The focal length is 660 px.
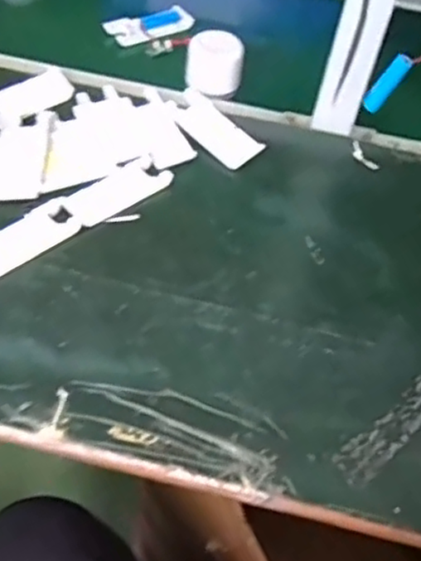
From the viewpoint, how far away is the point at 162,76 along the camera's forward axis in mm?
778

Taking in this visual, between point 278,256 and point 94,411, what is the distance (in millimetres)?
222

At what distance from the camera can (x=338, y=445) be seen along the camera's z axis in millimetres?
476

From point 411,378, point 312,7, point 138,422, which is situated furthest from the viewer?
point 312,7

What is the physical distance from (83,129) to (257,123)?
0.176 metres

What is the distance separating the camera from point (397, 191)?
66.5 cm

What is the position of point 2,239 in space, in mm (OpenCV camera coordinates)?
(-179, -35, 567)

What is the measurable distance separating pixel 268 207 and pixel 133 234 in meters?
0.131

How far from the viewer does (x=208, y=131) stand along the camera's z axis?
0.688 m

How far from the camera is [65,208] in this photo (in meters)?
0.600

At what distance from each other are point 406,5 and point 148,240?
53.6cm

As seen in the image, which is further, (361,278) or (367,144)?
(367,144)

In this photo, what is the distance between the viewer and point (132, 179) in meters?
0.634

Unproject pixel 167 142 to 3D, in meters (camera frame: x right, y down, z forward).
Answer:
(-0.043, -0.136, 0.672)

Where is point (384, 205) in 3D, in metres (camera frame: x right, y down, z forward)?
(0.166, -0.070, 0.656)

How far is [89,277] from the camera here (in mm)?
558

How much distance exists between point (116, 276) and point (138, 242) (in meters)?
0.045

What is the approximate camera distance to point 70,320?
52.8 cm

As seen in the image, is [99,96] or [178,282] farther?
[99,96]

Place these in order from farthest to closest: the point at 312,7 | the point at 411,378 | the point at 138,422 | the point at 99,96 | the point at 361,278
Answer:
the point at 312,7 > the point at 99,96 > the point at 361,278 > the point at 411,378 > the point at 138,422

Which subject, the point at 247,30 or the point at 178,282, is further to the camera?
the point at 247,30

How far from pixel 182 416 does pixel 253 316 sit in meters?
0.112

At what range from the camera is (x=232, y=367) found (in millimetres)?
510
